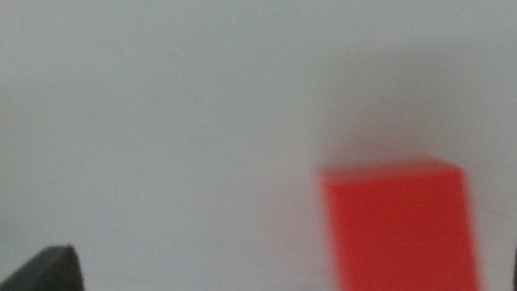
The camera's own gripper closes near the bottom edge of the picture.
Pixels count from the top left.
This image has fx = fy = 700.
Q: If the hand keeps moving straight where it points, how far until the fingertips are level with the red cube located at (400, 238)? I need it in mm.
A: ~99 mm
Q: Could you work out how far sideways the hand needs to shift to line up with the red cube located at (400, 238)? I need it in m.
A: Right: 0.033 m
